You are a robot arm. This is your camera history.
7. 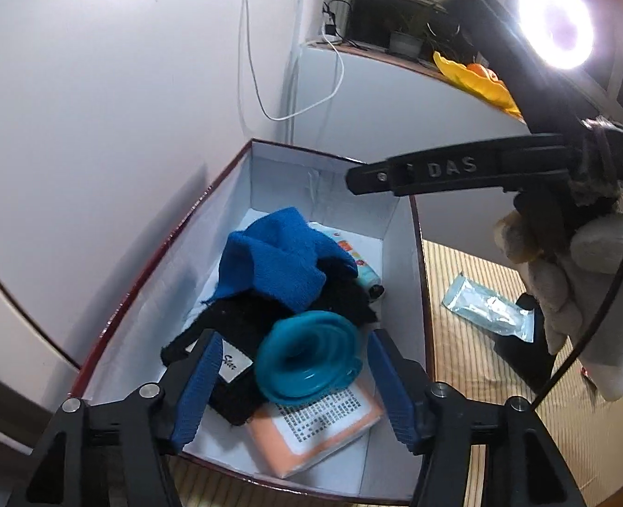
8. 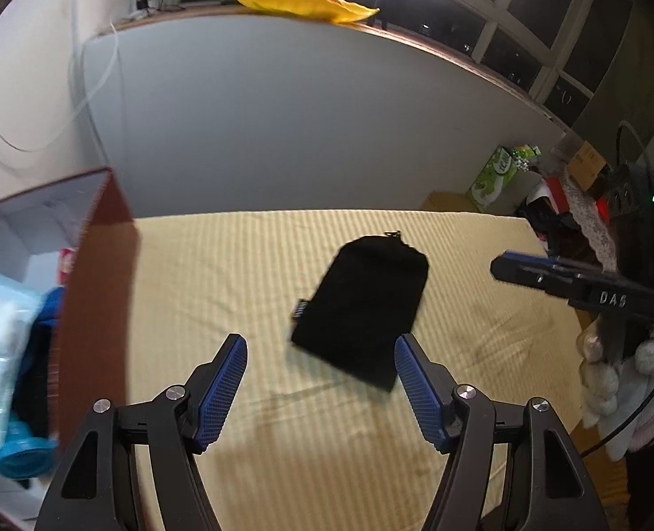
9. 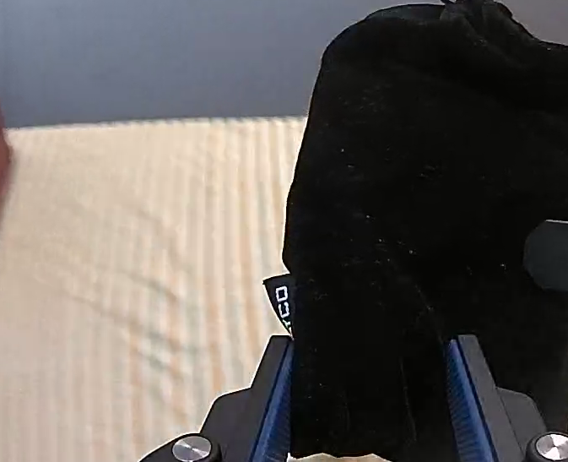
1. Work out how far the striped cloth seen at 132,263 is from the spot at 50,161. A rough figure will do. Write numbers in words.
Nine centimetres
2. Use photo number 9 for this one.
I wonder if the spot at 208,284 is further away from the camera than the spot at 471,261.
Yes
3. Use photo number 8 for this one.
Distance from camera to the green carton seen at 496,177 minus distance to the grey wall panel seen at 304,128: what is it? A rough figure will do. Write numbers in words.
Twenty centimetres
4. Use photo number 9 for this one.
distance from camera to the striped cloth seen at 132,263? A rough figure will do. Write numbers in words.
Twenty-five centimetres
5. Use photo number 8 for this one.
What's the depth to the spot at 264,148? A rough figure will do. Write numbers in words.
Fifty-eight centimetres
